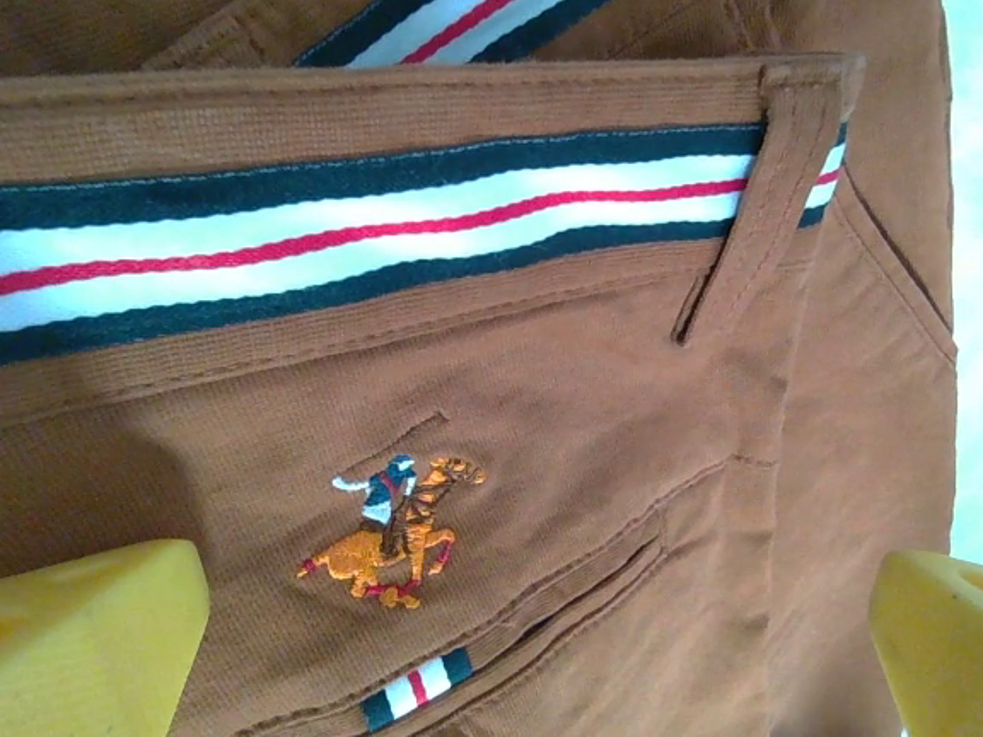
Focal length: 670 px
Where do I need to move, side to side and up and down, to be pointing at the cloth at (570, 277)?
[A] 1 centimetre to the right, 3 centimetres up
[B] 1 centimetre to the right, 3 centimetres down
Answer: A
How far is the cloth in front of your fingers, counting only the direction they point?
[A] 4 centimetres
[B] 15 centimetres
[C] 8 centimetres
[D] 2 centimetres
Answer: A
Is the embroidered rider logo on the gripper's right or left side?
[A] left
[B] right
Answer: A
